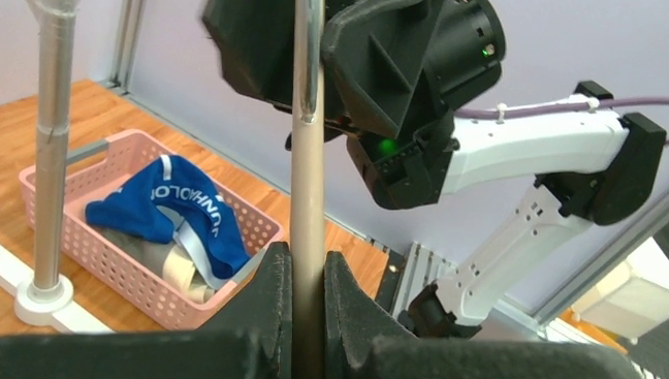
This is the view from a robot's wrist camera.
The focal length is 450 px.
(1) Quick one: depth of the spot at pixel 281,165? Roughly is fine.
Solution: roughly 95 cm
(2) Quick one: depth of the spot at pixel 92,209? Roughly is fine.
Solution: roughly 59 cm
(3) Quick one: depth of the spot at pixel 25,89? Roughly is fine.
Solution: roughly 75 cm
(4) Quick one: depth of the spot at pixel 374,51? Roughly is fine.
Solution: roughly 17 cm
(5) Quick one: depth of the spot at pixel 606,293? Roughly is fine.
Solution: roughly 177 cm
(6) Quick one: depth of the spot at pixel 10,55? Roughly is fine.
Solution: roughly 68 cm
